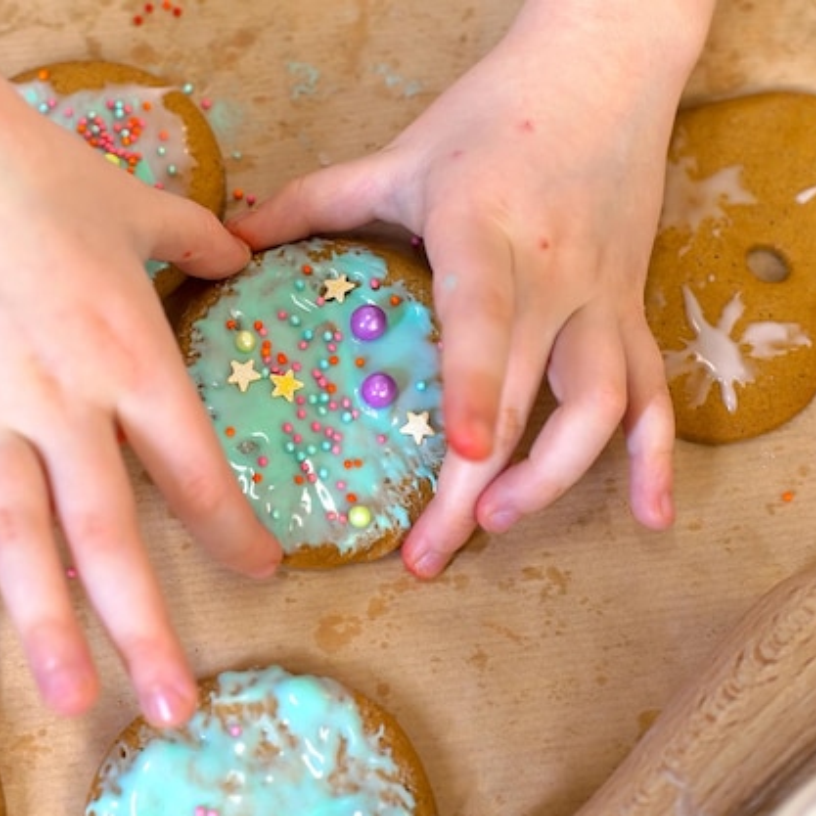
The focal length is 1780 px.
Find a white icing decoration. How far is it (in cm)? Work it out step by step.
Pixel: (726, 351)
Edge pixels: (668, 370), (799, 327)
Apparent span = √((799 − 668)² + (370 − 327)²) = 138 px
True span ≈ 2.7 cm
Distance = focal length × true span ÷ apparent span = 1780 × 2.7 ÷ 138 = 34.8 cm
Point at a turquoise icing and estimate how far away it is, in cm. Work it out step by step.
Pixel: (323, 417)
Edge pixels: (288, 245), (359, 546)
Apparent span = √((359 − 288)² + (546 − 245)²) = 309 px
True span ≈ 6.0 cm
Distance = focal length × true span ÷ apparent span = 1780 × 6.0 ÷ 309 = 34.6 cm
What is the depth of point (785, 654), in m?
0.309
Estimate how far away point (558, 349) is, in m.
0.323
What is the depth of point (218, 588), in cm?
34.3
